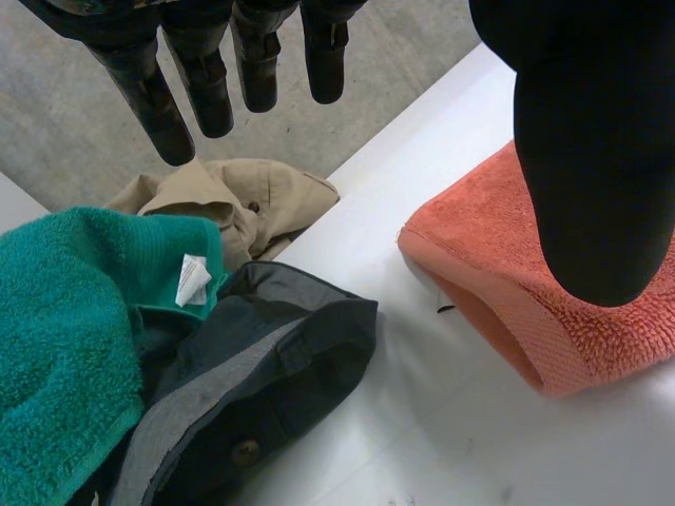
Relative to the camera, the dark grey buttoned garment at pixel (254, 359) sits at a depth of 18 cm.
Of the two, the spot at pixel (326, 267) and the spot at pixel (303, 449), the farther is the spot at pixel (326, 267).
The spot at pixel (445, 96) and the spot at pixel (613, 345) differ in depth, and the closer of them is the spot at pixel (613, 345).
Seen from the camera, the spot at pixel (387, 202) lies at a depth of 41 cm.
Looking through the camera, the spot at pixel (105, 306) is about 23 cm away.
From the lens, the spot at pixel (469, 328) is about 22 cm away.
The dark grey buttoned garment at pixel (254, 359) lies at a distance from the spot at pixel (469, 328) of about 11 cm.
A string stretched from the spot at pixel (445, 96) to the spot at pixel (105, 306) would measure 50 cm.
